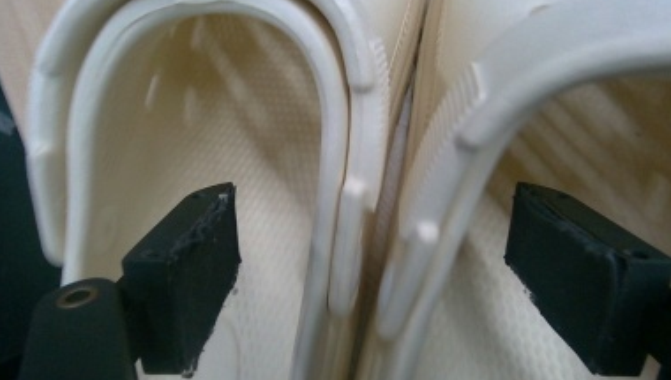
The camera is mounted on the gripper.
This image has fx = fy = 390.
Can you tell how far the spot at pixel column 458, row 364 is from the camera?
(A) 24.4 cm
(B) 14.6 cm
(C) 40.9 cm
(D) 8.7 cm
(B)
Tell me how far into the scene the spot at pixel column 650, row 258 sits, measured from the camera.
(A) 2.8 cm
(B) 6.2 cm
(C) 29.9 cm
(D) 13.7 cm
(B)
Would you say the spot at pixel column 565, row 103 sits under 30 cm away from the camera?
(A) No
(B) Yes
(B)
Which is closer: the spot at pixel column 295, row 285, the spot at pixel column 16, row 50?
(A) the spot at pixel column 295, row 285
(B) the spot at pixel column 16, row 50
(A)
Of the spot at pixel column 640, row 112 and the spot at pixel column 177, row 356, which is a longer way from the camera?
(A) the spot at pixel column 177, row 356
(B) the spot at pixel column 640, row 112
(B)
